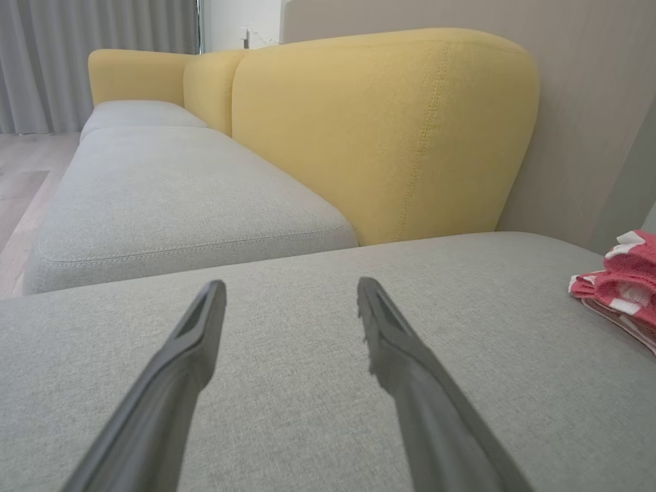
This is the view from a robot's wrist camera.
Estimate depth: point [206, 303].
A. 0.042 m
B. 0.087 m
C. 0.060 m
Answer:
B
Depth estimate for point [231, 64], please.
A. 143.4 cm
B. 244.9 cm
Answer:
A
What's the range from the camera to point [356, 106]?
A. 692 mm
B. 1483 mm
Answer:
A
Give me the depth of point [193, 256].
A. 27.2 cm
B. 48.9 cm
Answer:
B
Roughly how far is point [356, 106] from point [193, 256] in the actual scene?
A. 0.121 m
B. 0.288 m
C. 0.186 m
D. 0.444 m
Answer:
D
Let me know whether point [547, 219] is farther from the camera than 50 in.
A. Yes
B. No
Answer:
B
